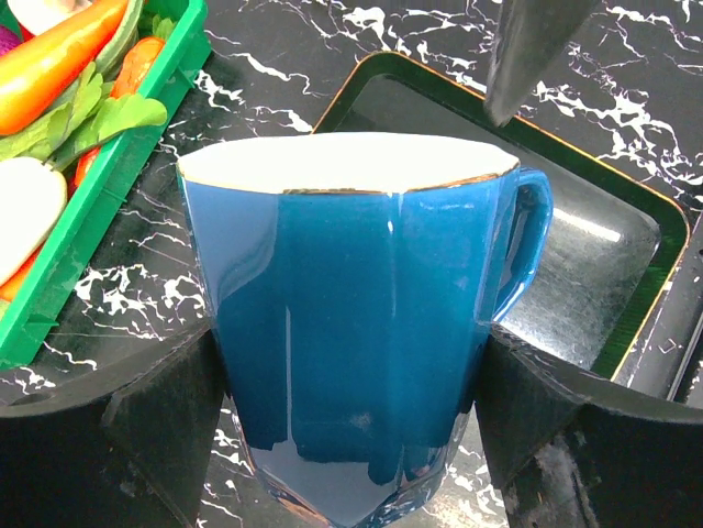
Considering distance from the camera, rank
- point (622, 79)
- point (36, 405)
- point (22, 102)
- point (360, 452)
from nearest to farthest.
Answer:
point (36, 405) → point (360, 452) → point (22, 102) → point (622, 79)

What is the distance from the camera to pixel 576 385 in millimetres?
83

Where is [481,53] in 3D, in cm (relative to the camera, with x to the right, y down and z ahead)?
(12.1, -20.2, 40.1)

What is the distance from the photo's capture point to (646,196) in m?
0.355

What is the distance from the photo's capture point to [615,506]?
66 millimetres

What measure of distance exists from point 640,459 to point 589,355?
0.338 metres

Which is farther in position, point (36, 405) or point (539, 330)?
point (539, 330)

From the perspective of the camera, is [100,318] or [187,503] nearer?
[187,503]

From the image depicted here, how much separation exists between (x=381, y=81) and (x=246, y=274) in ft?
1.190

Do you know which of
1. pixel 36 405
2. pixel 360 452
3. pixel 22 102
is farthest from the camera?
pixel 22 102

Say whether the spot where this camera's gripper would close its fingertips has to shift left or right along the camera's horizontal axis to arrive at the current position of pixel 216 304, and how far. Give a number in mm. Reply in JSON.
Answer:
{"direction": "left", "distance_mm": 29}

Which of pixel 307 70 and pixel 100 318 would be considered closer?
pixel 100 318

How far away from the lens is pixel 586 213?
14.56 inches

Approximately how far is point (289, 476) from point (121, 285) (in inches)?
13.28

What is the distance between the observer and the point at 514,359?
10.1cm

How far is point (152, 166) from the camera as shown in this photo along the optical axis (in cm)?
40.2

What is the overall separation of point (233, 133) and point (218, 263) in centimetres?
34.8

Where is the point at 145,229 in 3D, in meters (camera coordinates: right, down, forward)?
(-0.192, -0.036, 0.393)

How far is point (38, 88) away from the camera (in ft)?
1.144

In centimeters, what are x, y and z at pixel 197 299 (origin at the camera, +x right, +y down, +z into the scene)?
(-13.9, 2.8, 38.1)

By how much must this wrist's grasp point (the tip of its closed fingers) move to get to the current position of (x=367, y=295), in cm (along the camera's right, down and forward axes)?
(0.5, -1.4, -6.6)

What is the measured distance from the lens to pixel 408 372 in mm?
95

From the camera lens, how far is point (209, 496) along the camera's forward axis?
13.97 inches

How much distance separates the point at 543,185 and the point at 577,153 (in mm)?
264

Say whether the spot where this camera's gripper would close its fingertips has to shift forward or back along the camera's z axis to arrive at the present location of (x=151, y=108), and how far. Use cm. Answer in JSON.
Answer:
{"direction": "forward", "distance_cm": 17.5}

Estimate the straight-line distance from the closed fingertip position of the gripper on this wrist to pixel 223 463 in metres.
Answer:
0.276

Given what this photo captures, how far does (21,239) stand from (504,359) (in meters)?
0.366
